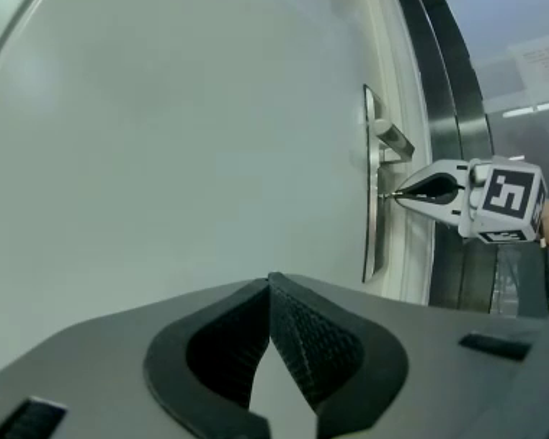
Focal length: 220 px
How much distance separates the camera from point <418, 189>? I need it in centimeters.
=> 29.7cm
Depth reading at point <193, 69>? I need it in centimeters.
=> 14.0cm
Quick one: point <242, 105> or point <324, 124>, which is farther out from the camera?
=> point <324, 124>
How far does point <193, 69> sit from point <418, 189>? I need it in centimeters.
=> 33.5cm
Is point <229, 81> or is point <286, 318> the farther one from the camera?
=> point <229, 81>
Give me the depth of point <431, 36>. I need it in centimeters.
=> 53.4cm
